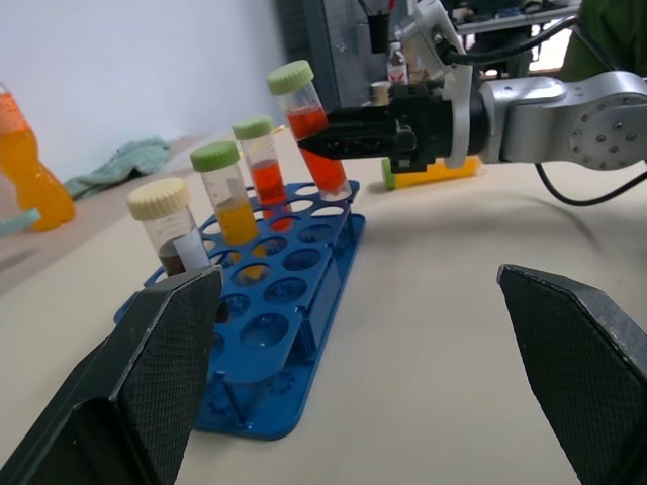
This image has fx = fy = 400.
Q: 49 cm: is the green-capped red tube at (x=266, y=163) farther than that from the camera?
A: No
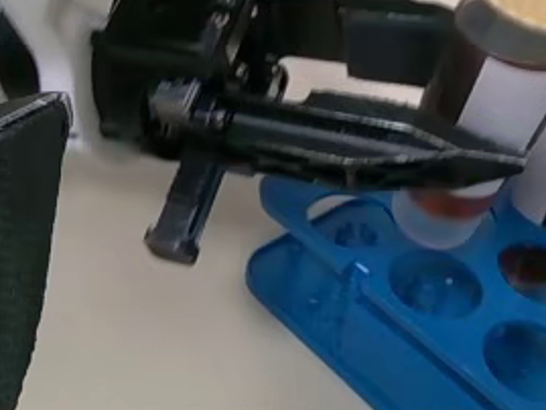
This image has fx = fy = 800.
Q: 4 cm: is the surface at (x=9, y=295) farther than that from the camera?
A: Yes
